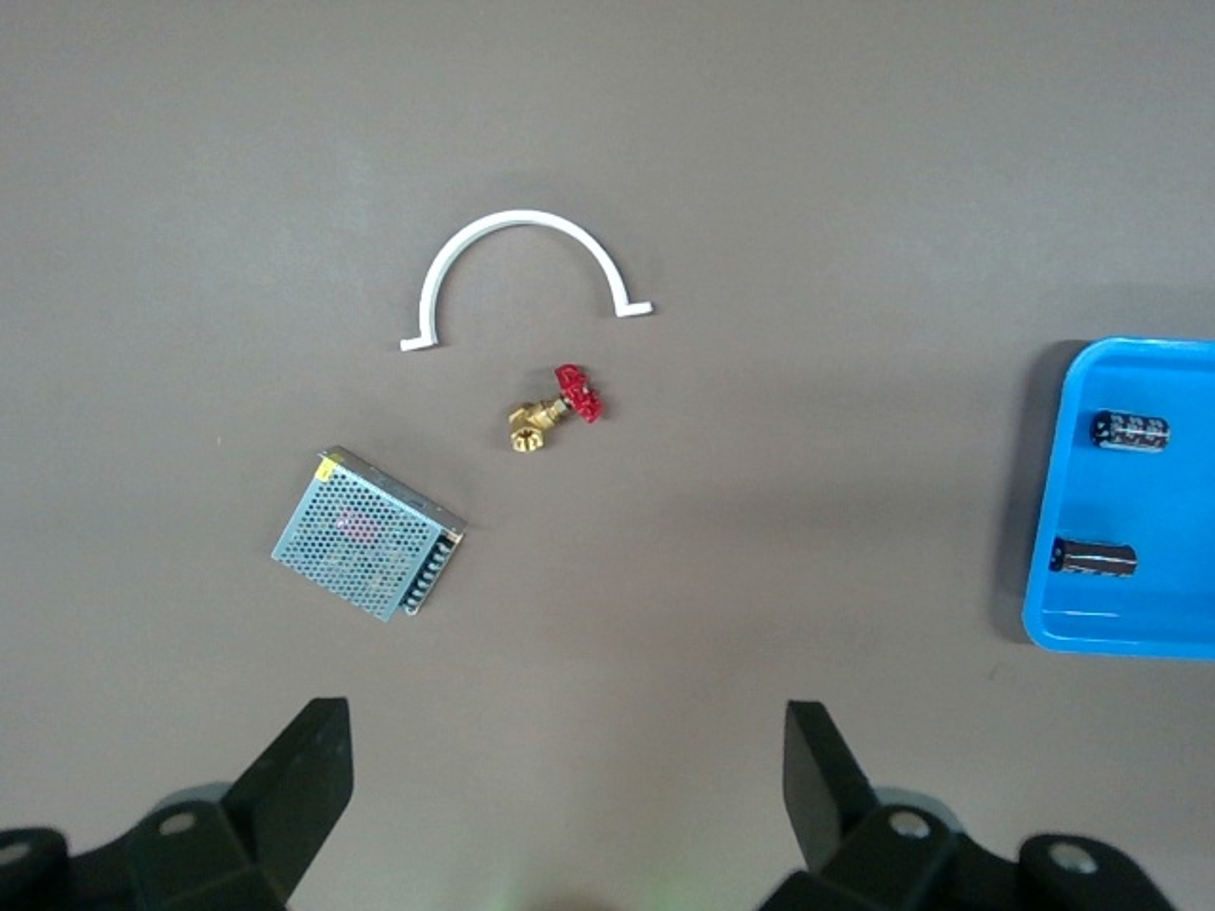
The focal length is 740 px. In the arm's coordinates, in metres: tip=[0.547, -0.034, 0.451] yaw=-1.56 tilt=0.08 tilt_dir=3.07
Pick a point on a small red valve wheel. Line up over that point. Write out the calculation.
Small red valve wheel: pixel (579, 397)
Going straight down, the gripper lands at: (604, 448)
Gap right in the picture ≈ -0.018 m
Gap up in the picture ≈ 0.046 m
Picture right, in the arm's axes = (cos(yaw), sin(yaw)) = (cos(-1.56), sin(-1.56)) = (0.011, -1.000)
Picture up, in the arm's axes = (-sin(yaw), cos(yaw)) = (1.000, 0.011)
Move = gap right × picture right + gap up × picture up = -0.018 × (0.011, -1.000) + 0.046 × (1.000, 0.011) = (0.046, 0.019) m
New position = tip + move = (0.547, -0.034) + (0.046, 0.019) = (0.593, -0.015) m
Distance to move = √(0.046² + 0.019²) = 0.050 m
Lined up before the move (within 0.02 m)? 0.050 ≥ 0.02, so no
